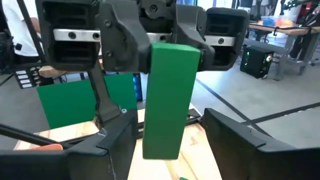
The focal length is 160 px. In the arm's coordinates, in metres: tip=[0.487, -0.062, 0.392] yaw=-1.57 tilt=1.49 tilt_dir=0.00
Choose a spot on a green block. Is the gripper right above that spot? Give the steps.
Green block: at (168, 100)
Where the gripper would land: (174, 116)
Error right in the image: about -0.004 m
Error up in the image: about -0.011 m (measured in the arm's xy plane; from this camera angle, the point appears above the landing spot)
Image right, in the arm's axes = (cos(yaw), sin(yaw)) = (cos(-1.57), sin(-1.57)) = (0.001, -1.000)
Image up, in the arm's axes = (-sin(yaw), cos(yaw)) = (1.000, 0.001)
Move = error right * image right + error up * image up = -0.004 * (0.001, -1.000) + (-0.011) * (1.000, 0.001) = (-0.011, 0.004) m
New position = tip + move = (0.487, -0.062) + (-0.011, 0.004) = (0.476, -0.058) m
Length of the move = sqrt((-0.011)^2 + 0.004^2) = 0.012 m
Lined up (within 0.02 m)? 0.012 < 0.02, so yes
